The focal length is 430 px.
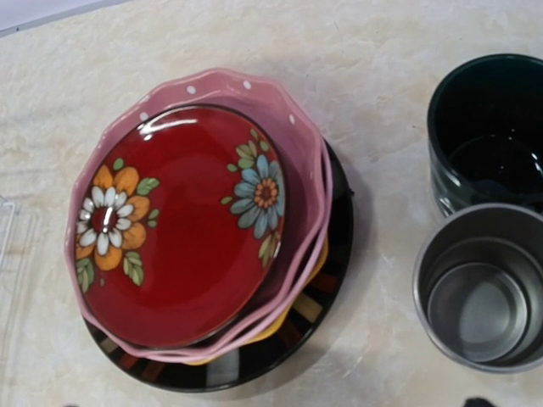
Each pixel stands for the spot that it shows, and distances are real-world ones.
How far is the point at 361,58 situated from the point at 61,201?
0.31m

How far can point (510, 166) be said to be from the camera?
26.6 centimetres

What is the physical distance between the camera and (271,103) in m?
0.27

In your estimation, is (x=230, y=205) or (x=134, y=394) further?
(x=134, y=394)

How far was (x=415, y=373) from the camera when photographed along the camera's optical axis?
0.25 metres

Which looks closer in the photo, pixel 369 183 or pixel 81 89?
pixel 369 183

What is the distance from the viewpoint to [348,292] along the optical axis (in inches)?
11.02

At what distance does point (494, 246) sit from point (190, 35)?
13.96 inches

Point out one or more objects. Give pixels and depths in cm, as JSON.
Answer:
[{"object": "brown-white cup", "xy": [484, 284], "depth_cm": 25.0}, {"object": "dark teal cup", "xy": [488, 127], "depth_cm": 26.6}]

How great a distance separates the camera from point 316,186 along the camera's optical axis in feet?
0.77

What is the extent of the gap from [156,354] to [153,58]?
316mm

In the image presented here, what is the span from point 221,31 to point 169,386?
0.33 meters

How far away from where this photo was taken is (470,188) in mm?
196

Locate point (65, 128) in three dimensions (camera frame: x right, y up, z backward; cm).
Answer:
(-22.0, 8.2, -44.4)

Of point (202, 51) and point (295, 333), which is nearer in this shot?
point (295, 333)

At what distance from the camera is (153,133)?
0.29 meters

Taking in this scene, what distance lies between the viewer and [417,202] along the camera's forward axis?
28.8 centimetres

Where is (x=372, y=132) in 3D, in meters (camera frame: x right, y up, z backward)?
(0.079, 0.054, -0.319)
